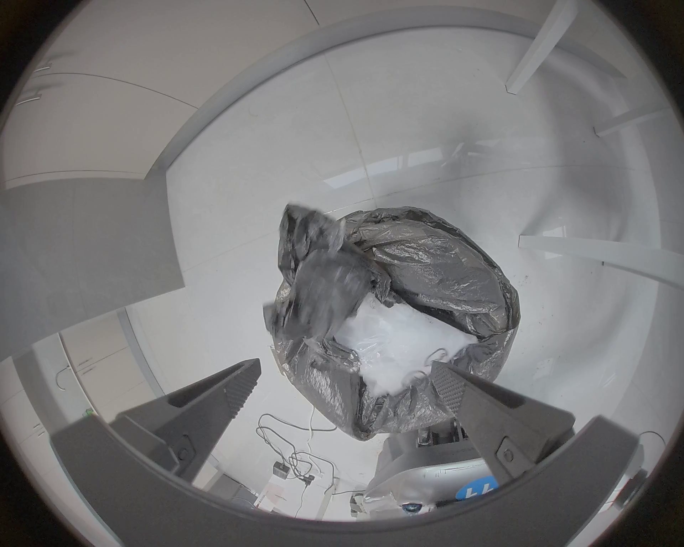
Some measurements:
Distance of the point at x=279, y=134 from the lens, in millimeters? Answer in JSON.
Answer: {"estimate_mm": 384}
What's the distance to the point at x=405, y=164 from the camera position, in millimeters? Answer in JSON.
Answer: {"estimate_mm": 330}
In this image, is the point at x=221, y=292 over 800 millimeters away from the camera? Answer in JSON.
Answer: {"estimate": false}
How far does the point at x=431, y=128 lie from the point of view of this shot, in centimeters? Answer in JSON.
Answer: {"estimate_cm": 29.6}
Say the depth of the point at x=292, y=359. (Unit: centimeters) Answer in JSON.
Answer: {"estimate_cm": 18.0}
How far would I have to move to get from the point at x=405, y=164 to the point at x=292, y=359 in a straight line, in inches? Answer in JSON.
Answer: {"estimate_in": 15.4}
